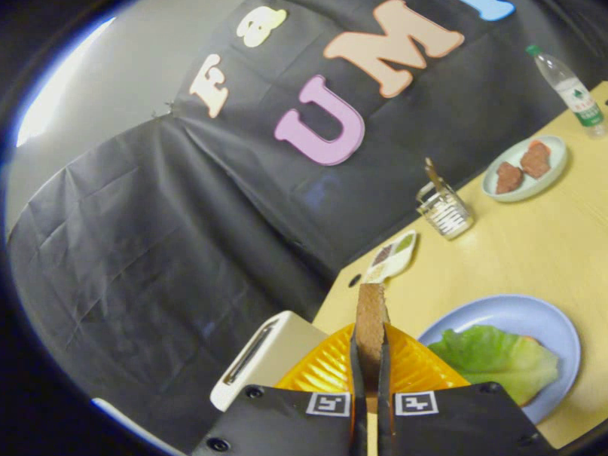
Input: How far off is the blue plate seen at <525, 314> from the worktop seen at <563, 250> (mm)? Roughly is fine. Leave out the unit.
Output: 123
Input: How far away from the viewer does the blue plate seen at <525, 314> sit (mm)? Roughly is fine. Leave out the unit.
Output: 152
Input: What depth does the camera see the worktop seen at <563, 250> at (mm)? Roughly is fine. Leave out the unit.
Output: 172
